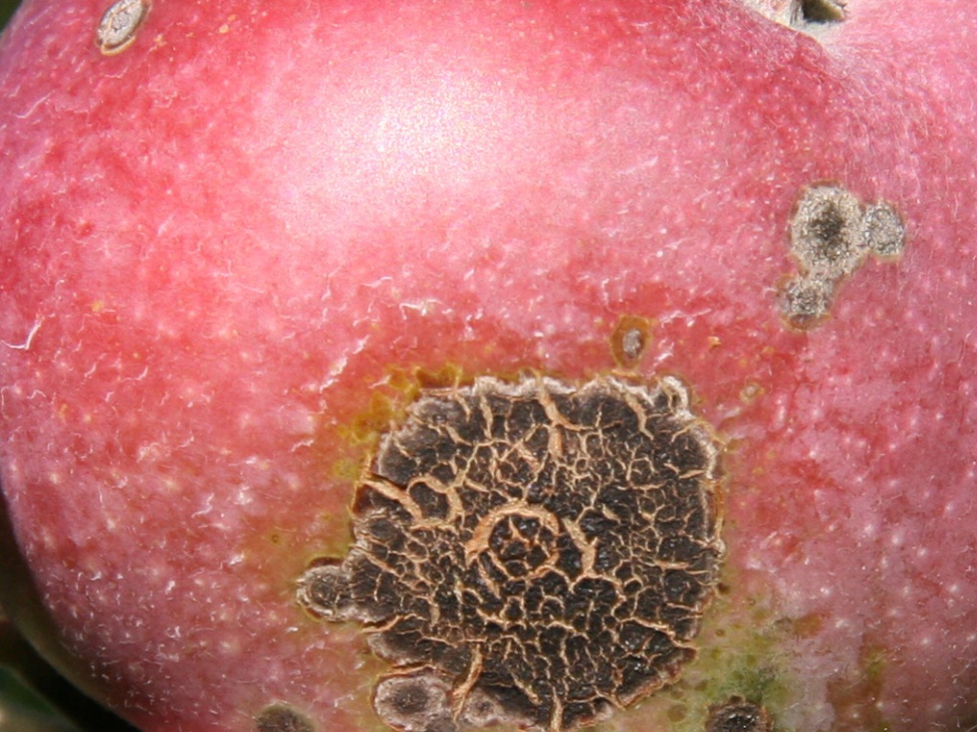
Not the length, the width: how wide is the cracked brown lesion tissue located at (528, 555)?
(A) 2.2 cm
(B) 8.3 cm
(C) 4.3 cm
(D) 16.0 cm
A

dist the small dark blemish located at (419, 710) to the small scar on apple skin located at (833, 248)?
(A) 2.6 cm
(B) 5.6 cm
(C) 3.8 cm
C

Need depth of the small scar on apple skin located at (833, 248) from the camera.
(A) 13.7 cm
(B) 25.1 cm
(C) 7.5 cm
A

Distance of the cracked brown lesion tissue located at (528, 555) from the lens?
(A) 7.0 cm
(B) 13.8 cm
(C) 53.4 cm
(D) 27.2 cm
B

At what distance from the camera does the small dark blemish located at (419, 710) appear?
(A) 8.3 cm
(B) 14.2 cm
B

